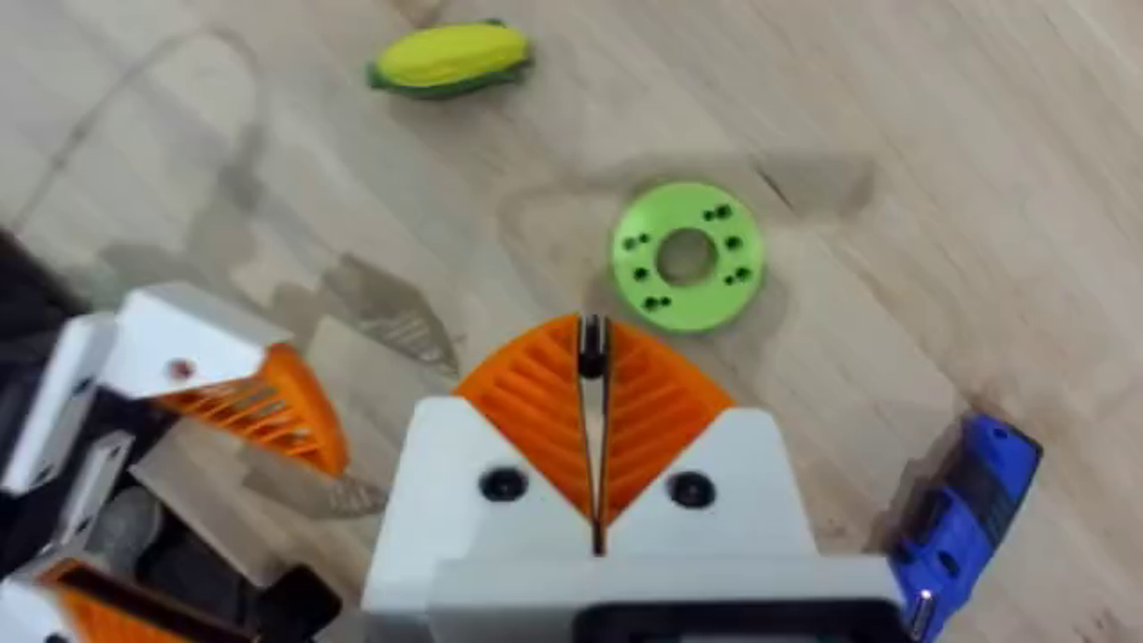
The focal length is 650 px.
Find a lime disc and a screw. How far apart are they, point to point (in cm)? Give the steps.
Lime disc: pixel (688, 254), depth ≈ 40.4 cm
Screw: pixel (593, 354), depth ≈ 18.1 cm
Offset across the image ≈ 7.9 cm
Depth offset = 40.4 - 18.1 = 22.3 cm
Straight-line distance = sqrt(offset across the image^2 + depth offset^2) = sqrt(7.9^2 + 22.3^2) = 23.7 cm
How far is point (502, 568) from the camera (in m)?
0.108
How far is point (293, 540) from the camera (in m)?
0.460
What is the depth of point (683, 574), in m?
0.108
